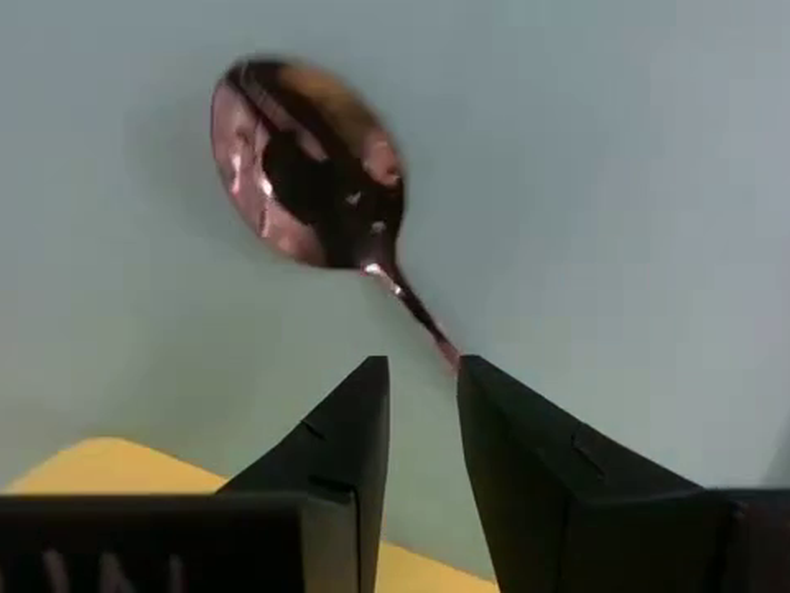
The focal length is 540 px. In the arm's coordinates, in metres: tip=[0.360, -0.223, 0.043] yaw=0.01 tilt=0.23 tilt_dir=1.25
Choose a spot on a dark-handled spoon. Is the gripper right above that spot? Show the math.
Dark-handled spoon: at (308, 173)
Spot straight below the gripper: (409, 339)
Offset right in the picture ≈ -0.027 m
Offset up in the picture ≈ 0.045 m
Picture right, in the arm's axes = (cos(yaw), sin(yaw)) = (cos(0.01), sin(0.01)) = (1.000, 0.010)
Picture up, in the arm's axes = (-sin(yaw), cos(yaw)) = (-0.010, 1.000)
Move = offset right · picture right + offset up · picture up = -0.027 · (1.000, 0.010) + 0.045 · (-0.010, 1.000) = (-0.027, 0.045) m
Target = tip + move = (0.360, -0.223) + (-0.027, 0.045) = (0.333, -0.178) m
Distance to move = √((-0.027)² + 0.045²) = 0.052 m
Lined up (within 0.02 m)? 0.052 ≥ 0.02, so no
